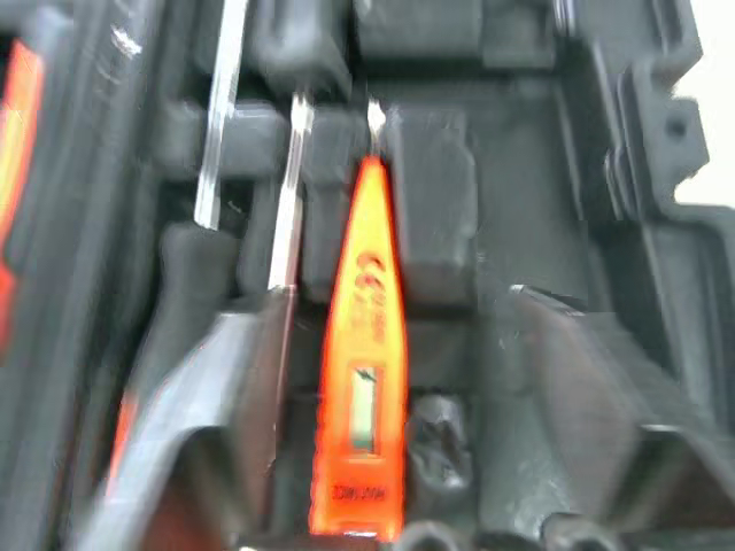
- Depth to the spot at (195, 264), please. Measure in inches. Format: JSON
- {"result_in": 4.1}
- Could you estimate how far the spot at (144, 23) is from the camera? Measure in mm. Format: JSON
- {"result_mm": 121}
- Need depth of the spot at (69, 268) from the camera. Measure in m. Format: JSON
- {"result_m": 0.102}
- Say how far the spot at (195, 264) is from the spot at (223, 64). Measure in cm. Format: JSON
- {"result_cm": 6.0}
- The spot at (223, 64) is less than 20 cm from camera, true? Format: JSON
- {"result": true}
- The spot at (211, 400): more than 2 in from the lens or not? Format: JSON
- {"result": true}
